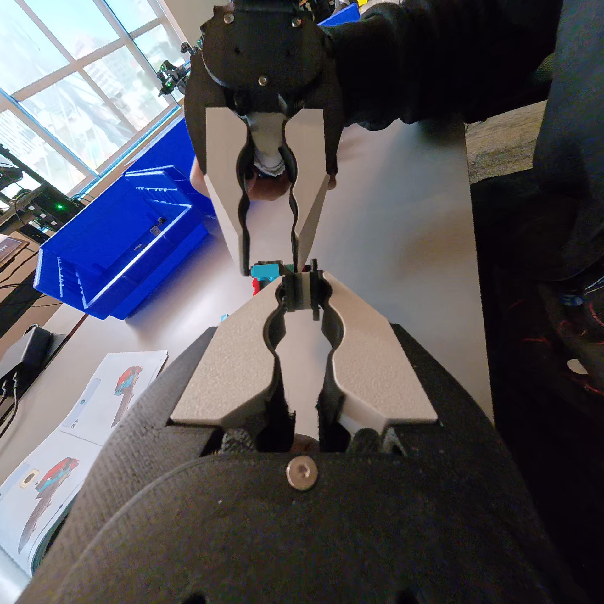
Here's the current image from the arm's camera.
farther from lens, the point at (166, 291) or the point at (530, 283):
point at (166, 291)
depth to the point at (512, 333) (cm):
20.0
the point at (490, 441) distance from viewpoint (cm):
5.9
